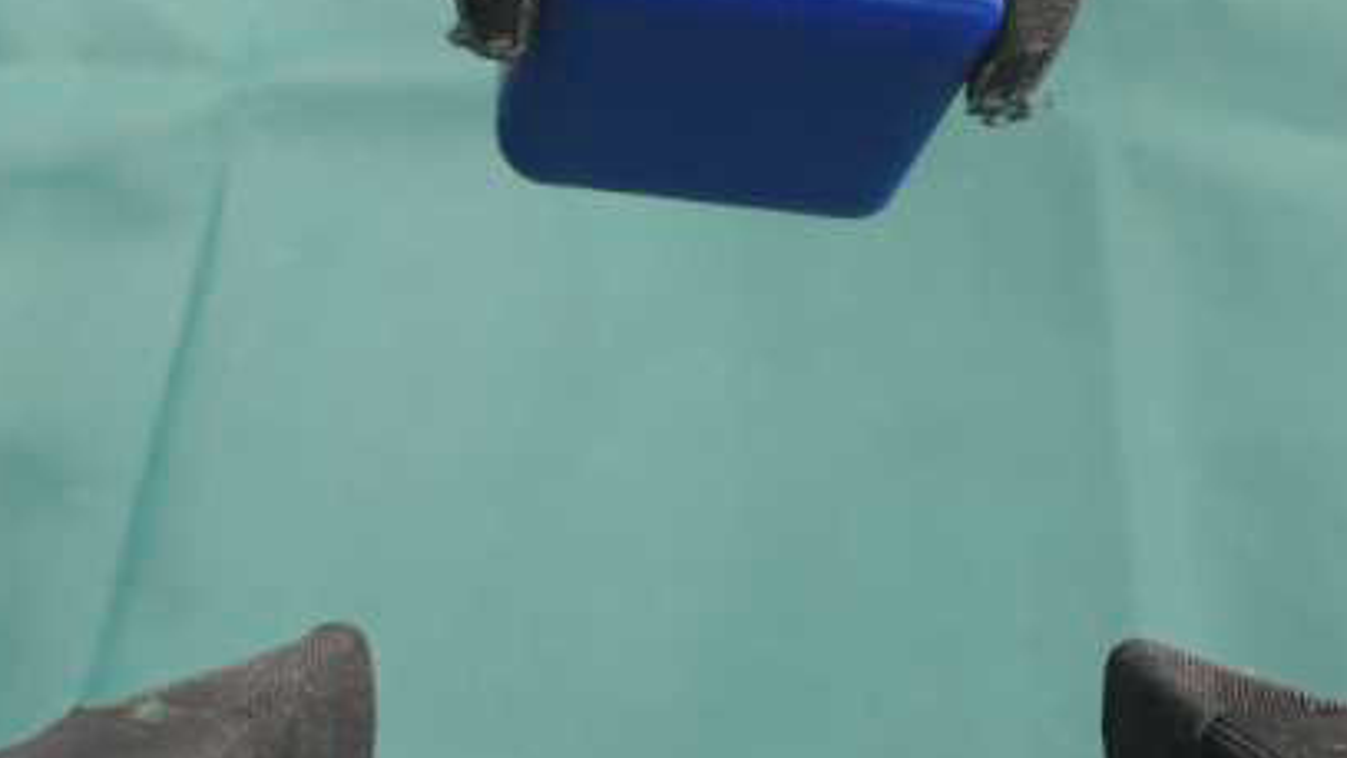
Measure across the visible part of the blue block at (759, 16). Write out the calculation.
True size ≈ 3.4 cm
Edge pixels: (544, 16), (1001, 16)
Size in the image = 1001 - 544 = 457 px
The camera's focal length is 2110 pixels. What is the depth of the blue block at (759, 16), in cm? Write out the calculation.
Distance from the camera = focal length * true size / size in the image = 2110 * 3.4 / 457 = 15.7 cm
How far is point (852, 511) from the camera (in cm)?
51.4
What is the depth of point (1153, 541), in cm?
51.3
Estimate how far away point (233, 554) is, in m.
0.50
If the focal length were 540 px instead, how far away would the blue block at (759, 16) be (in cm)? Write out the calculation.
Distance from the camera = focal length * true size / size in the image = 540 * 3.4 / 457 = 4.0 cm
